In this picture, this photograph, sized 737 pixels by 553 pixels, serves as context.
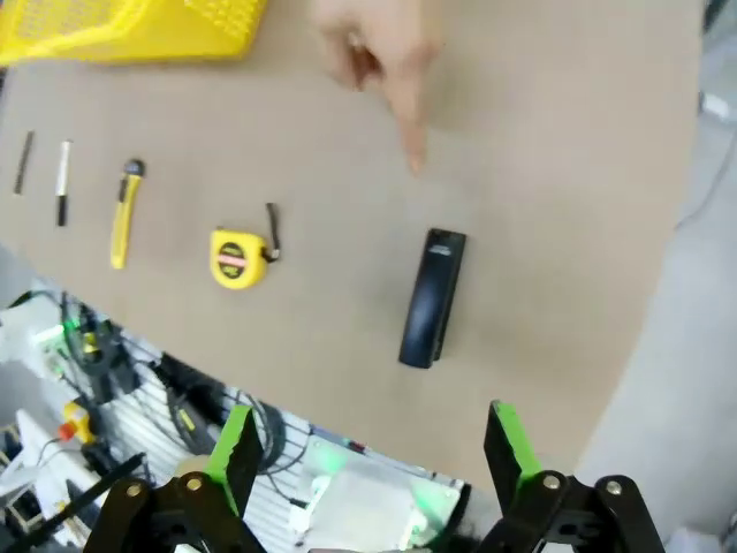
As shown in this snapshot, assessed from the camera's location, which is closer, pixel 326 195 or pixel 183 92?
pixel 326 195

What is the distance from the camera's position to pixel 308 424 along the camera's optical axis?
0.609 m

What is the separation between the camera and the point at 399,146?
1.195 feet

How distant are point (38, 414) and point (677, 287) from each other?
197.4 centimetres

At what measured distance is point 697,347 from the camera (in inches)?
42.02

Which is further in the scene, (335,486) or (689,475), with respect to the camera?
(689,475)

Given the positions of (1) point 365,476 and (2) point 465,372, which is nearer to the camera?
(2) point 465,372

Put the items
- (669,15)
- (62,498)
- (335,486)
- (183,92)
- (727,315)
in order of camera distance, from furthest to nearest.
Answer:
1. (727,315)
2. (62,498)
3. (335,486)
4. (183,92)
5. (669,15)

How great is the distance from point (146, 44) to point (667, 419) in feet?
5.402

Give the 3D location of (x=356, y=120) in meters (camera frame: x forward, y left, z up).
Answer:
(0.373, 0.012, 0.155)

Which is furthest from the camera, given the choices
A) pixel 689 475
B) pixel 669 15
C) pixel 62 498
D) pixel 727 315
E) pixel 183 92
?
pixel 689 475

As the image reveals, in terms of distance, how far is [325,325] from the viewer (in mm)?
413

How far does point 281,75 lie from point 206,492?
40.3 cm

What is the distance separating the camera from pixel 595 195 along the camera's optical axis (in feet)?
1.044

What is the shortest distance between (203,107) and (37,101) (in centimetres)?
45.5

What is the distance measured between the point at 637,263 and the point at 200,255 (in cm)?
44.6

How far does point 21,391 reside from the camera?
0.954 metres

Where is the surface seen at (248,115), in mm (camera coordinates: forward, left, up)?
(406, 128, 180)

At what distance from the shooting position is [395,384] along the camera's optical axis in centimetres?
40.0

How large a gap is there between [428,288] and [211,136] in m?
0.294

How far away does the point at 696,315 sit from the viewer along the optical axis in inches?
41.62

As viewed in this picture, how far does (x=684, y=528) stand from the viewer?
1.120m

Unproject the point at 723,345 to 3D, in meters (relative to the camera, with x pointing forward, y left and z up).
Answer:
(1.033, -1.194, -0.199)
